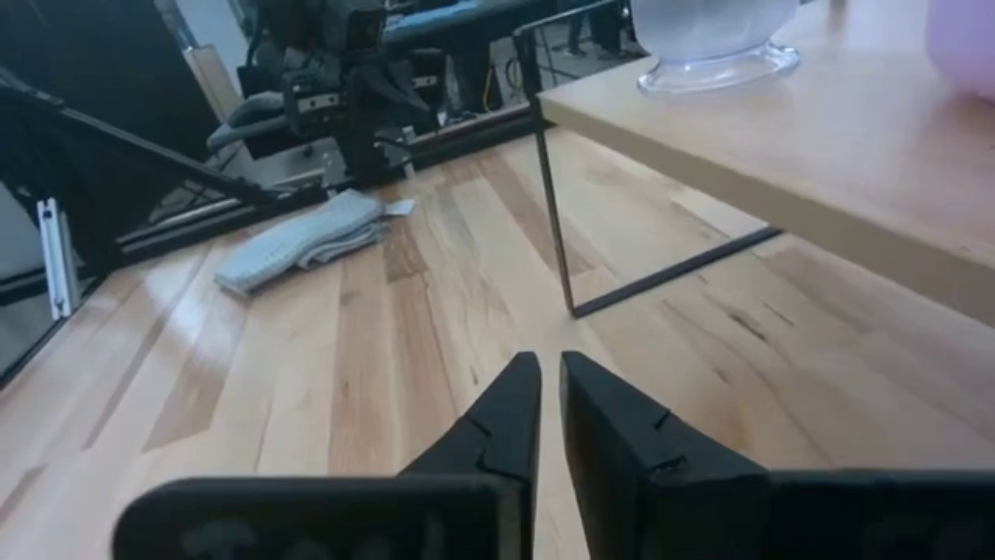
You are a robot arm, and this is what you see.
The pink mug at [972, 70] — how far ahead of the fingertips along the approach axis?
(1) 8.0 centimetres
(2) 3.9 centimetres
(2) 3.9 centimetres
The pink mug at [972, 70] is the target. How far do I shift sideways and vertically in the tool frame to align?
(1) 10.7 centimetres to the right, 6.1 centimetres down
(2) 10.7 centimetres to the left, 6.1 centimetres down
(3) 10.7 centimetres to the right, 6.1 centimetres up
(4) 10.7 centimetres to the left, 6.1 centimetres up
(3) 10.7 centimetres to the right, 6.1 centimetres up
